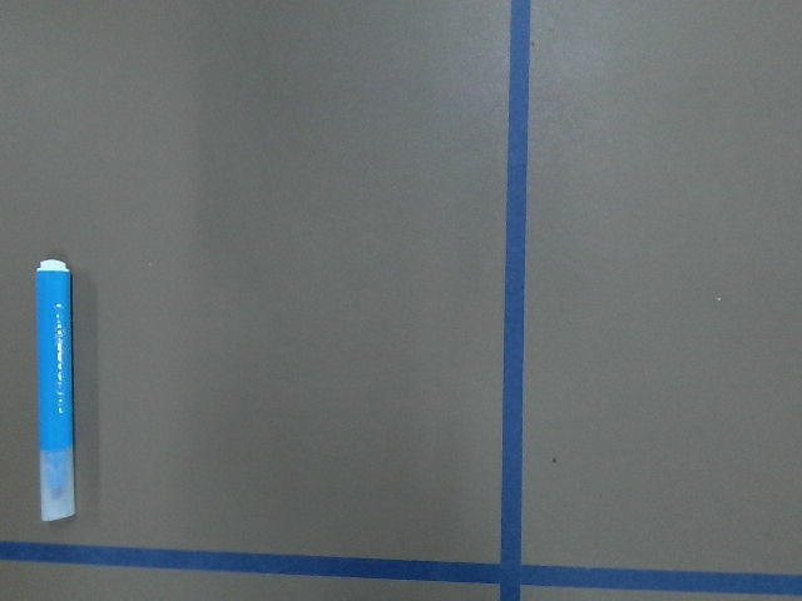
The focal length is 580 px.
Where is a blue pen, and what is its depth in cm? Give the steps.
Pixel: (57, 390)
Edges: (53, 259), (57, 520)
Apparent span = sqrt((57 - 53)^2 + (520 - 259)^2) = 261 px
True span ≈ 13.5 cm
Depth = focal length * true span / apparent span = 580 * 13.5 / 261 = 30.0 cm
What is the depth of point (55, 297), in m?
0.301
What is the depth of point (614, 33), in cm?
30.1
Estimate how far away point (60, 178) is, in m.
0.315
